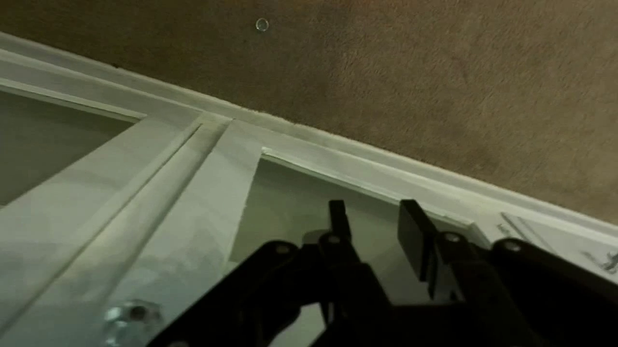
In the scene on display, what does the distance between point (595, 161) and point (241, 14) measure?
0.76 m

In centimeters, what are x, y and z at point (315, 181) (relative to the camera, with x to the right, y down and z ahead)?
(0.7, 1.0, 59.5)

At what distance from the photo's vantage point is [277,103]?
669 mm

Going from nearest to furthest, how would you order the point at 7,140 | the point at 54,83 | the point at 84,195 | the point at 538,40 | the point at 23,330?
the point at 23,330
the point at 84,195
the point at 54,83
the point at 7,140
the point at 538,40

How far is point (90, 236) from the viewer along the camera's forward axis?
0.28m

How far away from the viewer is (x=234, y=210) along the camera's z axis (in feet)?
1.16

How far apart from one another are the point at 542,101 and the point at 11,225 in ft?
2.63

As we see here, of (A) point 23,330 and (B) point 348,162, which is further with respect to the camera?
(B) point 348,162

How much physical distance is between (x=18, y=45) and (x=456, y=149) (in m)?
0.82

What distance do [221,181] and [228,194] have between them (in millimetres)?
24

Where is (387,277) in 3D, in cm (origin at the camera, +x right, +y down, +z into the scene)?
(14.8, 19.9, 69.0)

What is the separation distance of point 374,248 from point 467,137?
291 millimetres

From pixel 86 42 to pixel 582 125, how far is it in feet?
3.08

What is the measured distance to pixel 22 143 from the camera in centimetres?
58.0

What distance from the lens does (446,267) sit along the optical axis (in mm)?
106

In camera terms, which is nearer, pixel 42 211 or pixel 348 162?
pixel 42 211

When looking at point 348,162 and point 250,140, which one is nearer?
point 250,140

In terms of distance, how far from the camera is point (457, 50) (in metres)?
0.64

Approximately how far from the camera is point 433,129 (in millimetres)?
698

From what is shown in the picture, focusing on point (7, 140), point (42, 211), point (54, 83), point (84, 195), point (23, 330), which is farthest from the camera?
point (7, 140)

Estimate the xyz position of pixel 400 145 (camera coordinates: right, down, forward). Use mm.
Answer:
(180, -60, 710)

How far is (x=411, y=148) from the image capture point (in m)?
0.71

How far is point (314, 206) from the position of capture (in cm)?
62.5
